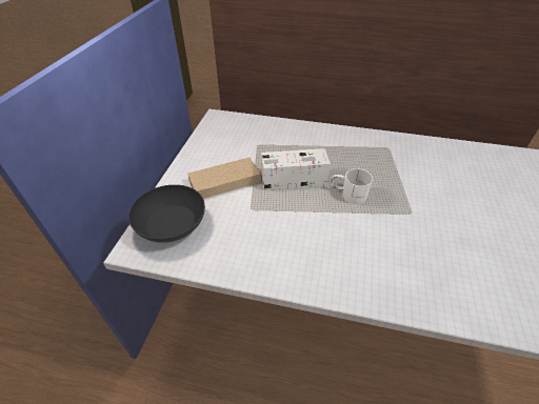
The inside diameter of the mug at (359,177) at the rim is 7.3 cm.
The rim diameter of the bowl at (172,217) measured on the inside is 19.4 cm.
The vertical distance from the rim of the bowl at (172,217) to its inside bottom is 5.1 cm.
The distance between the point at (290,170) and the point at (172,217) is 36.2 cm.
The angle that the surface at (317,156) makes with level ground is 0°.
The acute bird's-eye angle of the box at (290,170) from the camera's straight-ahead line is 84°.
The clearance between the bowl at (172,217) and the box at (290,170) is 19.1 cm.
